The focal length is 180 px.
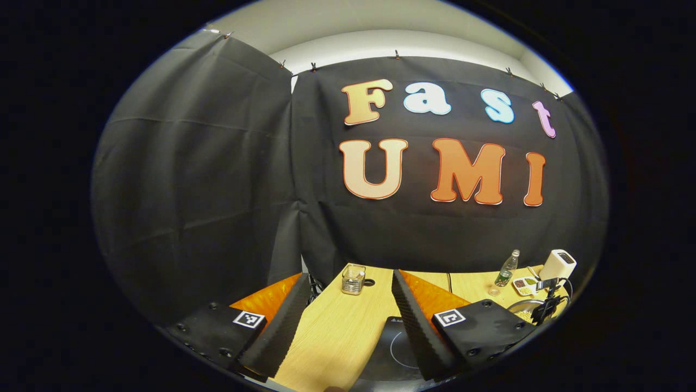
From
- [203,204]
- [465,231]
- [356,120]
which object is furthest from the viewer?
[356,120]

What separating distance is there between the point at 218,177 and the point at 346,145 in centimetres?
60.0

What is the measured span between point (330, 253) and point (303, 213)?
0.970ft

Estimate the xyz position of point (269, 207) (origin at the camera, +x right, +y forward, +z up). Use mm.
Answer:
(-352, 728, -52)

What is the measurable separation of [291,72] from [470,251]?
1.550m

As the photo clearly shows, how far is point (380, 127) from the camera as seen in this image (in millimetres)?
738

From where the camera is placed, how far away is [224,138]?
0.492m

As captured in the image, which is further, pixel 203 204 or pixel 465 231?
pixel 465 231

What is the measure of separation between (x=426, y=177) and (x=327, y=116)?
635 millimetres

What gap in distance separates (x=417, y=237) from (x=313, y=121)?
84.7 centimetres

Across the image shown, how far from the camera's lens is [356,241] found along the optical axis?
34.25 inches

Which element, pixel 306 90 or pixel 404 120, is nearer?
pixel 404 120

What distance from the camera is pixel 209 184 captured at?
0.450 m

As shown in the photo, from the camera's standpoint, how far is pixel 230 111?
0.495 metres

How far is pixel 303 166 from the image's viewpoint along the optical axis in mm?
896

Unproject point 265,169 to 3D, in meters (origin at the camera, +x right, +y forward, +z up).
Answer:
(-0.370, 0.710, 0.142)

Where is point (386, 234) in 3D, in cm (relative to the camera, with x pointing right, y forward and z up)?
(18.5, 78.8, -20.2)

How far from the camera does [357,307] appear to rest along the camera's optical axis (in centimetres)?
47.7

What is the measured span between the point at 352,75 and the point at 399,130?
19.12 inches

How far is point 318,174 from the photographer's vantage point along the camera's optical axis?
0.911 meters

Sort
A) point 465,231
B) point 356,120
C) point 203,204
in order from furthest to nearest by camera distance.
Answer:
1. point 356,120
2. point 465,231
3. point 203,204

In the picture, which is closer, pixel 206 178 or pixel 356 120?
pixel 206 178

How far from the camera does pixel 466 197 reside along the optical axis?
1.985ft
